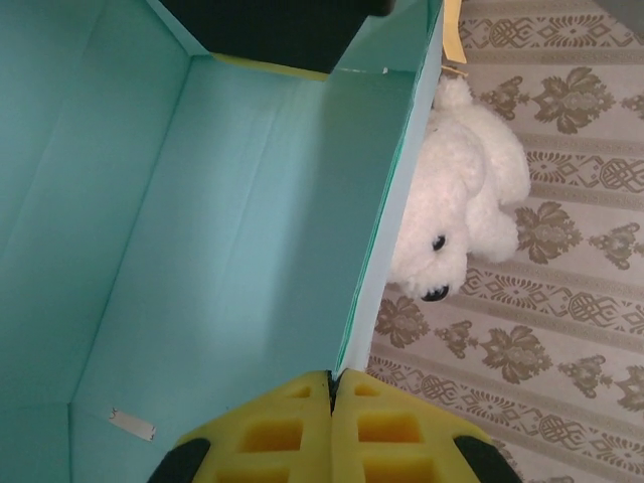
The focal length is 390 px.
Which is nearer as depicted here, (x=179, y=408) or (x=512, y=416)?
(x=179, y=408)

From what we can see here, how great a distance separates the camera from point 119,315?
16.3cm

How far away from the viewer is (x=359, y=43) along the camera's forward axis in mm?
134

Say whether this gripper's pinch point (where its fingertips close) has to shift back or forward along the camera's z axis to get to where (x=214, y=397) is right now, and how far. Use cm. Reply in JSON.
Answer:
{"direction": "forward", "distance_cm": 5.6}

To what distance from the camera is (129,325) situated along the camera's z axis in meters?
0.162

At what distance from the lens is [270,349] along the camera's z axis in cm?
14.6

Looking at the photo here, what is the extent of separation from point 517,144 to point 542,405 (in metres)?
0.292

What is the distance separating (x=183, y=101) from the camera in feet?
0.559

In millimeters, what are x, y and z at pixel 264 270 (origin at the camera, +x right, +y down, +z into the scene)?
(-24, 11, 153)

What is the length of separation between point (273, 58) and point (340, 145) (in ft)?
0.169

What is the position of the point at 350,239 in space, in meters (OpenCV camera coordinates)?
(0.009, 0.000, 0.144)

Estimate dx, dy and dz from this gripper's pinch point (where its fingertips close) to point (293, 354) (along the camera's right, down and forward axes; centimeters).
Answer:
(-1.3, 0.6, 5.0)

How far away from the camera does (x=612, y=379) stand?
1.333ft

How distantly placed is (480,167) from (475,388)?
12.33 inches

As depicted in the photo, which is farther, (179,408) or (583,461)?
(583,461)

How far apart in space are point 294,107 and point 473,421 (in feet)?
1.491

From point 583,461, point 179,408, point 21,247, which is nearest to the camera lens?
point 21,247

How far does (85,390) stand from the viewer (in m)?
0.160

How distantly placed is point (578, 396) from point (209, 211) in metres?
0.450

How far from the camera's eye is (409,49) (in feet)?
0.434

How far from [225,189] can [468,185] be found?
0.170 metres

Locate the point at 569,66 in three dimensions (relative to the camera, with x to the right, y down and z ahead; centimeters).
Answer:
(25.8, -18.4, 41.0)

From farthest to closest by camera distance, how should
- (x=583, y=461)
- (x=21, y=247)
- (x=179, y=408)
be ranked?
1. (x=583, y=461)
2. (x=179, y=408)
3. (x=21, y=247)

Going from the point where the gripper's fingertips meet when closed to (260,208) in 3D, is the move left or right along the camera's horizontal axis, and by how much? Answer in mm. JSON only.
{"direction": "left", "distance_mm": 27}

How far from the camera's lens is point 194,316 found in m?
0.157

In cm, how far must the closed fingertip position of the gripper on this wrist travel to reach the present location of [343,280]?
5.4
